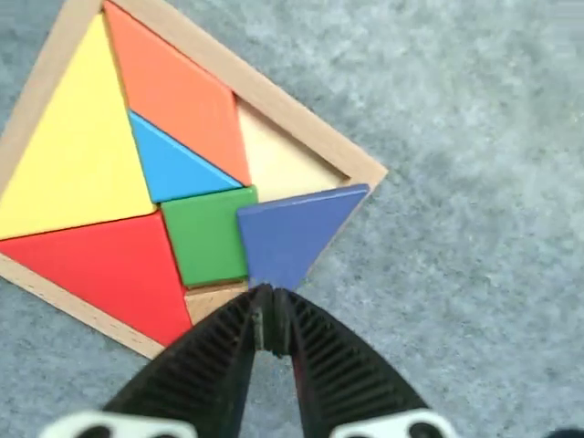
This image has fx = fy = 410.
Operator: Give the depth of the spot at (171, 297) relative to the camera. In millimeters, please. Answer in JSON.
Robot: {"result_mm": 165}
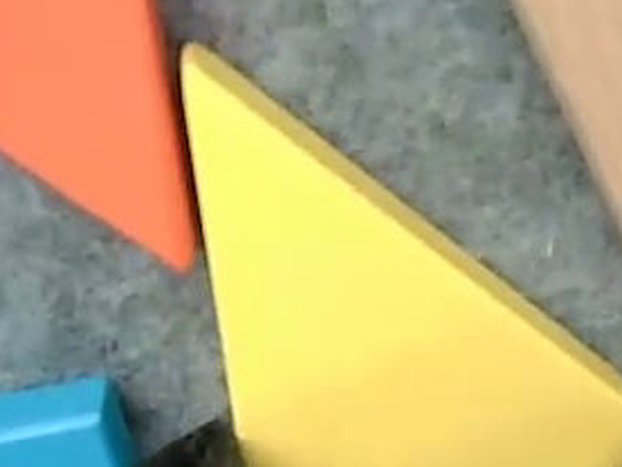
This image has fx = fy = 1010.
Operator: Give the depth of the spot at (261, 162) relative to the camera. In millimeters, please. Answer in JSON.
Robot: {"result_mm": 98}
